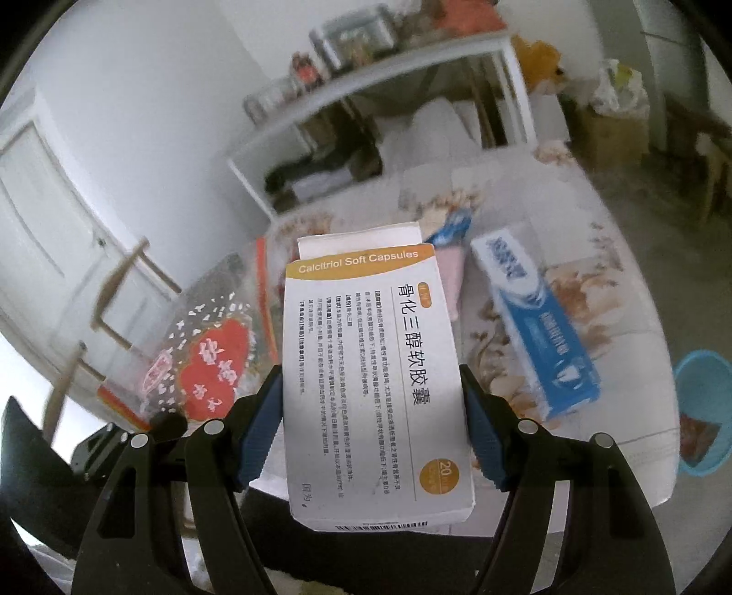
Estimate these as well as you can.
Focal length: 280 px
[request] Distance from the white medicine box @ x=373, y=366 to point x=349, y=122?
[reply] ~197.0 centimetres
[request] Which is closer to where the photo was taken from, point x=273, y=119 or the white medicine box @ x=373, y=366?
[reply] the white medicine box @ x=373, y=366
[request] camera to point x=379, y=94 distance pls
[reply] ~141.5 centimetres
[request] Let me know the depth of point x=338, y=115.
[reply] ~151.4 centimetres
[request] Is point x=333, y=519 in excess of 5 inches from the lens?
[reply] no
